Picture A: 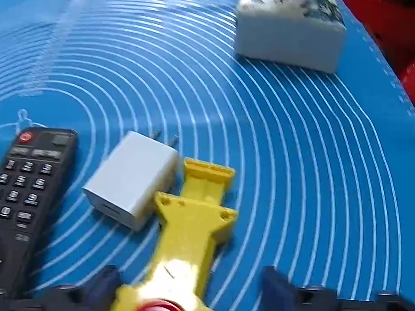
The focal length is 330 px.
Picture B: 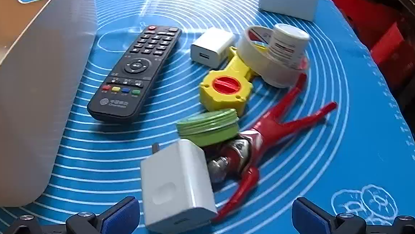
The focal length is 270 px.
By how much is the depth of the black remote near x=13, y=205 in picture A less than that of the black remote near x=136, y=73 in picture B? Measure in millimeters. 84
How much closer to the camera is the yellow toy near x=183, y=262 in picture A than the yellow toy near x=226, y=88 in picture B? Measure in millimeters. 108
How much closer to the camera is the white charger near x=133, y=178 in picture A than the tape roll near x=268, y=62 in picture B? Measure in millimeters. 82
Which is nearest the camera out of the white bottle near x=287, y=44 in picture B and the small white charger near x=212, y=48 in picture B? white bottle
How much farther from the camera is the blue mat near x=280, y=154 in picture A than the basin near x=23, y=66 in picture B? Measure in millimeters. 74
